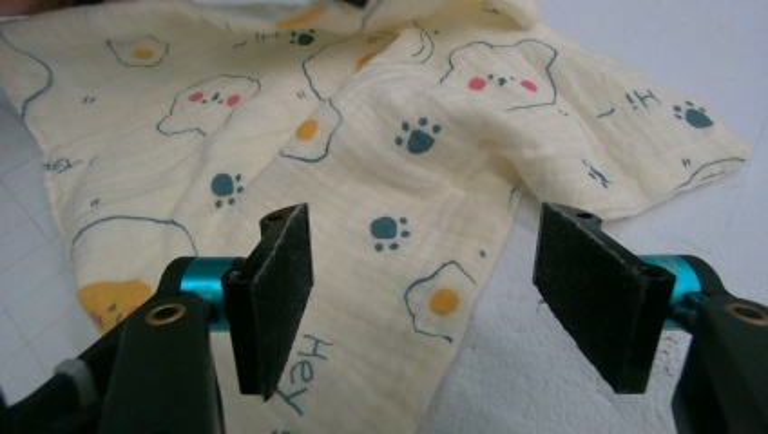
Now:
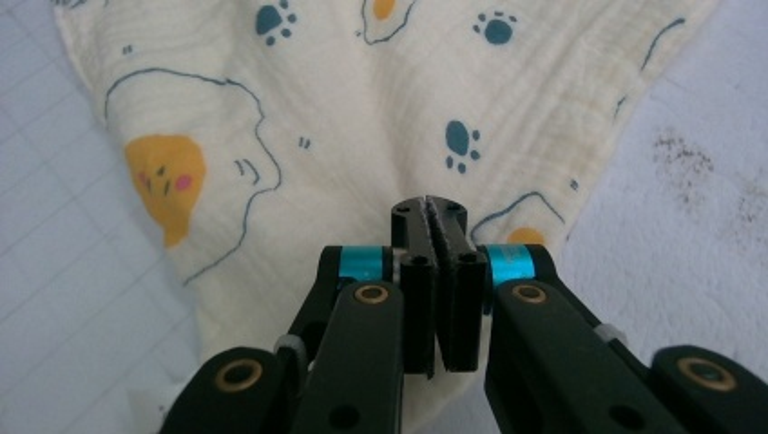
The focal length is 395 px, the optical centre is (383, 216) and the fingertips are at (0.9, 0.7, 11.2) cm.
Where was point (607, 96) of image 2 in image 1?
[504, 187]
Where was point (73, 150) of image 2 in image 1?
[33, 297]
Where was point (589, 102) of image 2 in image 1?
[490, 193]
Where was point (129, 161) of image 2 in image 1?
[82, 304]
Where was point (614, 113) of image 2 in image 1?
[508, 203]
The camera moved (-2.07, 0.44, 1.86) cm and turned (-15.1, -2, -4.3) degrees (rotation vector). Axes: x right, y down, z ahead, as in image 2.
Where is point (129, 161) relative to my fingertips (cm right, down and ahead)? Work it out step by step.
Same point in image 1: (82, 304)
Lens distortion: small
Without the rotation = (82, 304) rotated by (15.1, 2, 4.3) degrees = (106, 176)
Parallax in x = 106 - 129 = -23 px
Pixels from centre = 106 - 383 = -277 px
Depth = (focal length * move right - pixels from centre * move ahead) / parallax = (395 * (-2.07) - (-277) * 1.86) / (-23) = (-817.65 - (-515.22)) / (-23) = -302.43 / (-23) = 13.1 cm
Right of the camera = (x - centre x) * depth / focal length = (129 - 383) * 13.1 / 395 = -8.4 cm
Down from the camera = (y - centre y) * depth / focal length = (161 - 216) * 13.1 / 395 = -1.8 cm
Offset = (right, down, depth) - fingertips = (-8.4, -1.8, 13.1) - (0.9, 0.7, 11.2) = (-9.3, -2.5, 1.9) cm
Between the fingers? no
